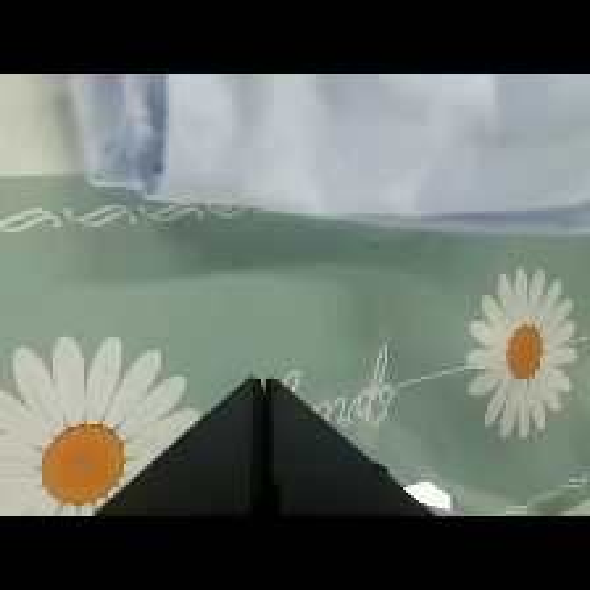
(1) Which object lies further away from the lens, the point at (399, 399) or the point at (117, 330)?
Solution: That's the point at (399, 399).
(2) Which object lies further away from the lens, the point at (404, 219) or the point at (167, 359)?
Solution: That's the point at (404, 219).
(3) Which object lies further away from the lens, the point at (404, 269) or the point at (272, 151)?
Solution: That's the point at (404, 269).
